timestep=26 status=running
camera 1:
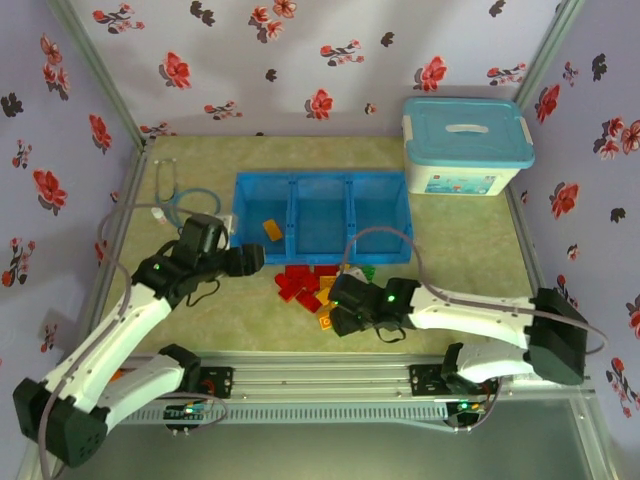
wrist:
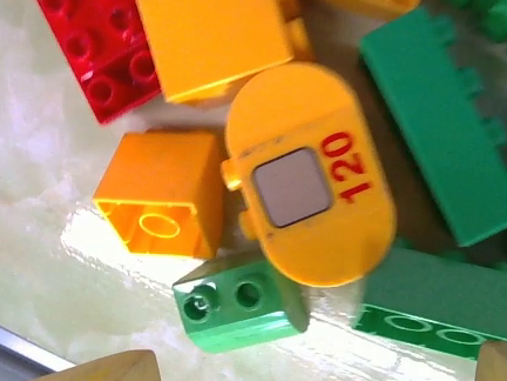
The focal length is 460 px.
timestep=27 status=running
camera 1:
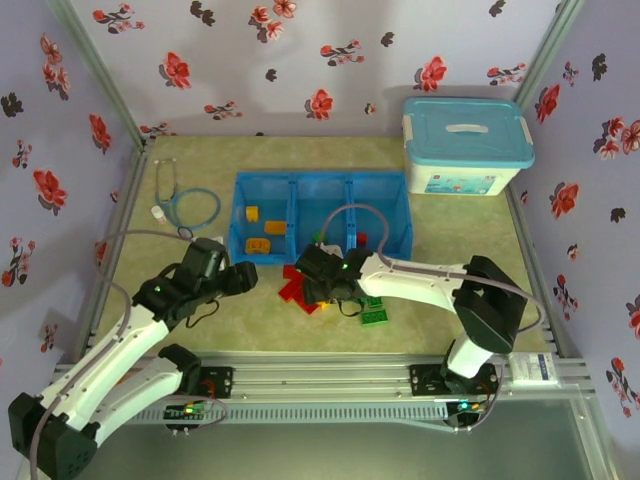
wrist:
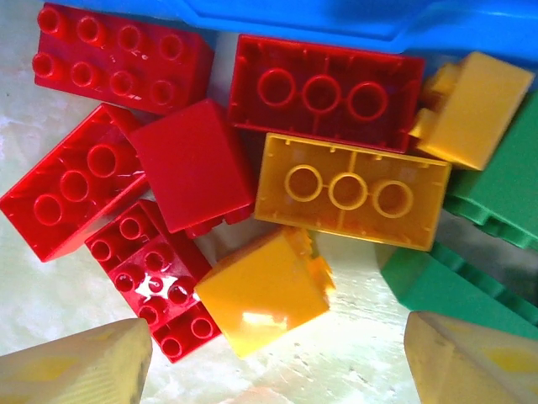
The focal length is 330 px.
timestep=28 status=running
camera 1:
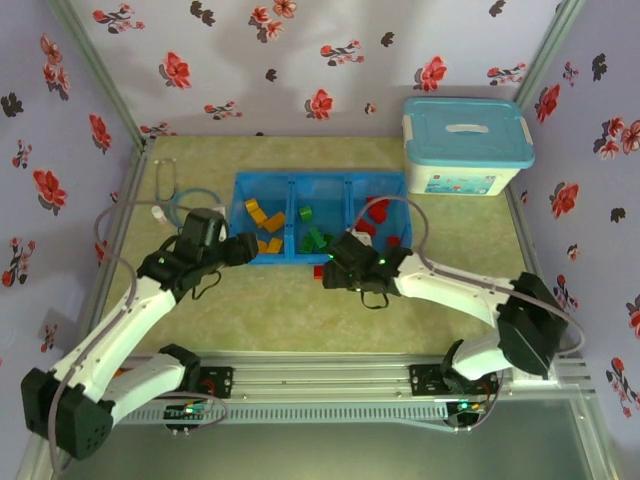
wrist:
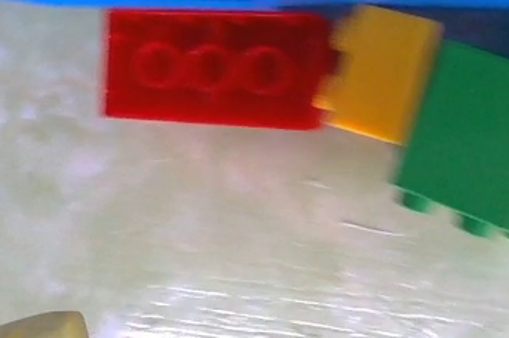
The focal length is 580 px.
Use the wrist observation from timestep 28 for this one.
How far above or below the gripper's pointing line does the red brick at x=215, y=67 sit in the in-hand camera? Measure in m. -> 0.014 m up in the tool frame.
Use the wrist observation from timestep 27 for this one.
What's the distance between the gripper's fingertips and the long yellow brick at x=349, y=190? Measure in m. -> Estimated at 0.055 m.
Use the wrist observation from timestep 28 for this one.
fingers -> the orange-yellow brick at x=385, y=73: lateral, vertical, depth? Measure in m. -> It's 0.016 m right, 0.020 m up and 0.064 m forward.
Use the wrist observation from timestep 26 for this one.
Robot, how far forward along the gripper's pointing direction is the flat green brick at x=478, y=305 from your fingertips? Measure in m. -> 0.030 m more.
